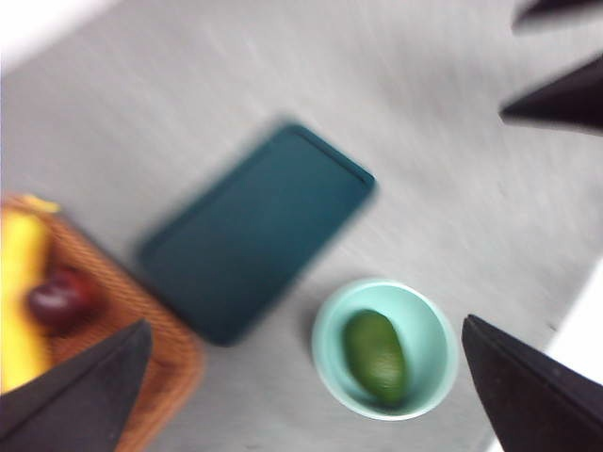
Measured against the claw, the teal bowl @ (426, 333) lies right.
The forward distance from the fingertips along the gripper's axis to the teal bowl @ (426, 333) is 23.7 cm.
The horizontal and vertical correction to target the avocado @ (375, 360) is 6.0 cm right and 17.9 cm down.
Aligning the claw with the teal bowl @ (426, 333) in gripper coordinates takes 11.0 cm right and 16.5 cm down.
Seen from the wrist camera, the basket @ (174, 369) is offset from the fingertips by 12.9 cm left.
